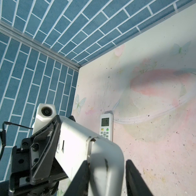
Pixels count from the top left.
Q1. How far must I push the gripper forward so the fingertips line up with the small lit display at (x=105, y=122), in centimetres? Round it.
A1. 26 cm

